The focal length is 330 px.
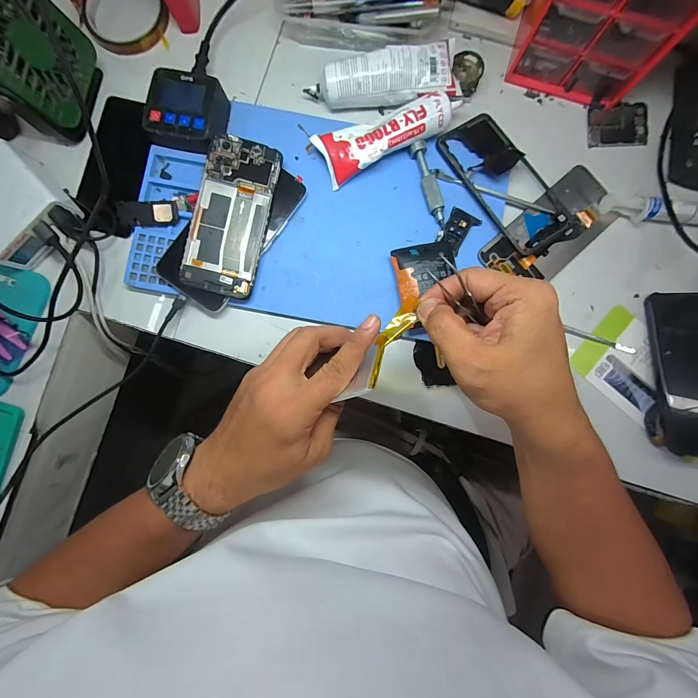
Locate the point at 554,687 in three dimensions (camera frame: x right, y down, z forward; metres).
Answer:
(0.123, 0.204, 0.196)

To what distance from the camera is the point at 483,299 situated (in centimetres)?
22.5

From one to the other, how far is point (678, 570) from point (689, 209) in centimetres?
137.4

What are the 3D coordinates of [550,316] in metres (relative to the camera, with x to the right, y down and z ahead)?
(0.123, -0.020, 0.199)

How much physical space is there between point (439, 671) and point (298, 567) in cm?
9.9

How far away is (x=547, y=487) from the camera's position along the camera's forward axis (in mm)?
248

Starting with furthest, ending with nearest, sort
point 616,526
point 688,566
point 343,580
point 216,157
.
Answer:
point 688,566
point 216,157
point 616,526
point 343,580

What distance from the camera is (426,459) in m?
0.497

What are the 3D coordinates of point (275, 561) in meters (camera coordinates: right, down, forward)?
(-0.050, 0.145, 0.222)

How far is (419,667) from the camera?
0.581ft

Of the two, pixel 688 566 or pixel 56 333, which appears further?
pixel 688 566

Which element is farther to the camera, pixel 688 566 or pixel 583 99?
pixel 688 566

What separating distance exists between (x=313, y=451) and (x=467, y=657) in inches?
5.95

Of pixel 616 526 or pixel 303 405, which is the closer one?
pixel 303 405

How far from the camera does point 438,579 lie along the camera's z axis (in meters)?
0.281

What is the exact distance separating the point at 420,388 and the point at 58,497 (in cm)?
46.0

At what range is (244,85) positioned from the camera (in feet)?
1.215

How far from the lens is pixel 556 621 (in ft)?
0.906

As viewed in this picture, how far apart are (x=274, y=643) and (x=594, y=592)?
244 millimetres

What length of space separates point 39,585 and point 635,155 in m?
0.693

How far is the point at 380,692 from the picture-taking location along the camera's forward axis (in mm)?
158

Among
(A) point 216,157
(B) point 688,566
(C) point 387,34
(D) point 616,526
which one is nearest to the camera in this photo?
(D) point 616,526

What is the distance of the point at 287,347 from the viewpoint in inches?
9.07
